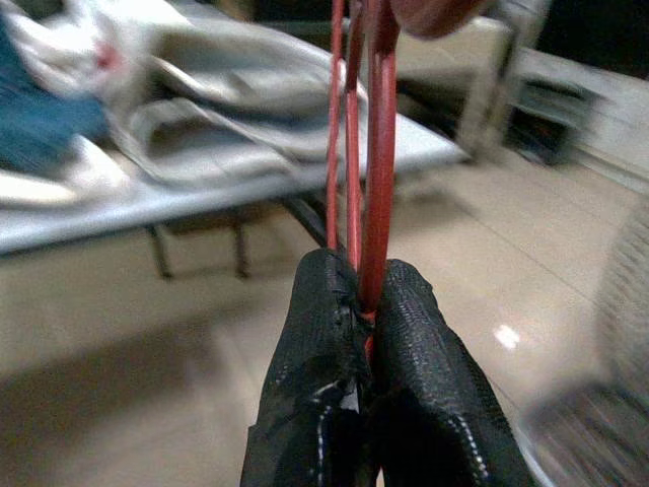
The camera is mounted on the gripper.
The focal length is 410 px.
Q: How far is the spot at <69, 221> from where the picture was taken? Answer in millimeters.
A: It's about 302 millimeters away.
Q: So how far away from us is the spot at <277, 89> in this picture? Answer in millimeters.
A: About 370 millimeters from the camera.
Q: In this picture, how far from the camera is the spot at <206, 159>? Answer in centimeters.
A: Somewhere near 34.8 centimeters.
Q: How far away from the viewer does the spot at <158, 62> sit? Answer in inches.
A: Depth: 14.2 inches.
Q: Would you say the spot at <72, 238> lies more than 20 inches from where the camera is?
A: No.
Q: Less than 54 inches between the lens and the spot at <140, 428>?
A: Yes.
